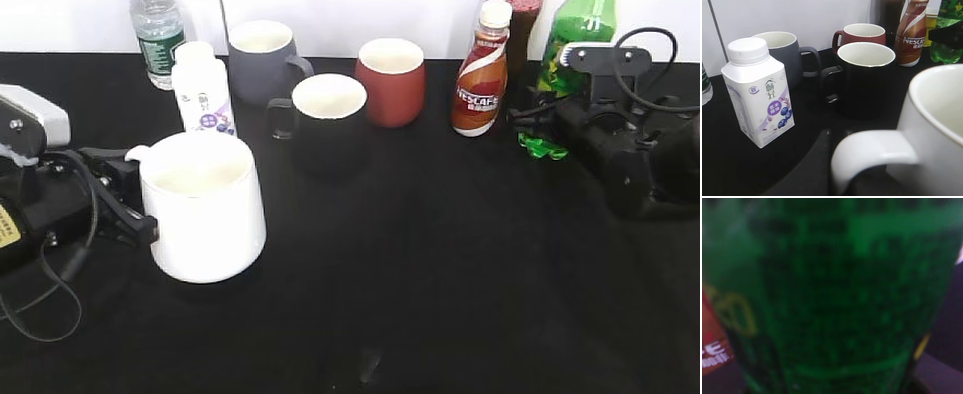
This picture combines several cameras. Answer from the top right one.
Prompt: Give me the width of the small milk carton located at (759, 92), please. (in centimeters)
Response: 6.7 cm

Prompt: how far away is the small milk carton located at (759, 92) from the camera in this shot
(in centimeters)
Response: 20.7 cm

